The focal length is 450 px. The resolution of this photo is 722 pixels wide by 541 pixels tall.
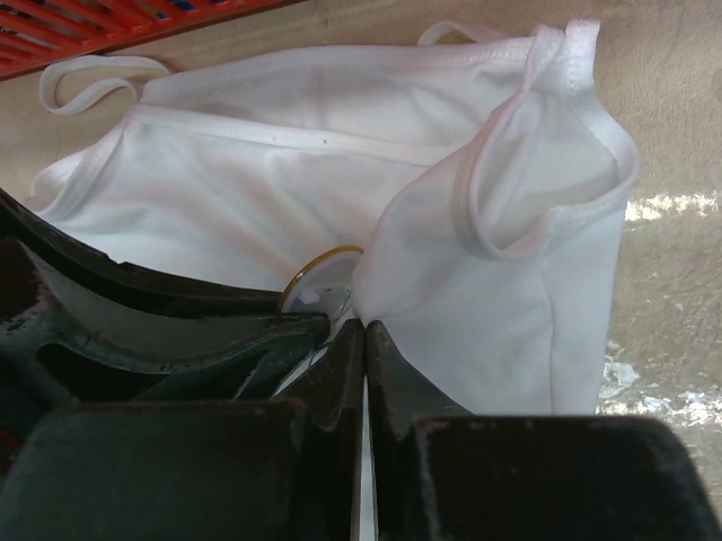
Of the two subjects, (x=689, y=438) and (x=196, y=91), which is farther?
(x=196, y=91)

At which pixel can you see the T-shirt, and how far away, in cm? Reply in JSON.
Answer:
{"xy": [496, 282], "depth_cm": 15.7}

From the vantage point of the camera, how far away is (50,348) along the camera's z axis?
0.213ft

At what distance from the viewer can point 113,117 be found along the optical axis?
0.219 m

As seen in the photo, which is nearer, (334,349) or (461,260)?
(334,349)

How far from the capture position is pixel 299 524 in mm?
38

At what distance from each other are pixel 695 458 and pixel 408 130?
0.156 m

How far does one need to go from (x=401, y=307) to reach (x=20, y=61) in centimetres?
22.3

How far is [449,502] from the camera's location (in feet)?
0.097

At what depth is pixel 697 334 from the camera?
0.149 m

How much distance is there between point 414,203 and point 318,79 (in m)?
0.074

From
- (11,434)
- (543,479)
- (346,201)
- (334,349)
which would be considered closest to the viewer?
(543,479)

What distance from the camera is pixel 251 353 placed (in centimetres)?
12.8

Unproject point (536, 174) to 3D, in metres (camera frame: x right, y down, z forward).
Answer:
(0.058, -0.036, 0.153)

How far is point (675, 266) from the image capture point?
150 millimetres

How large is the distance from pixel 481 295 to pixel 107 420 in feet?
0.456

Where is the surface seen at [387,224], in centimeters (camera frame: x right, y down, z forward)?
(0.6, -1.8, 15.3)

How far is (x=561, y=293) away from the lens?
15.6 cm
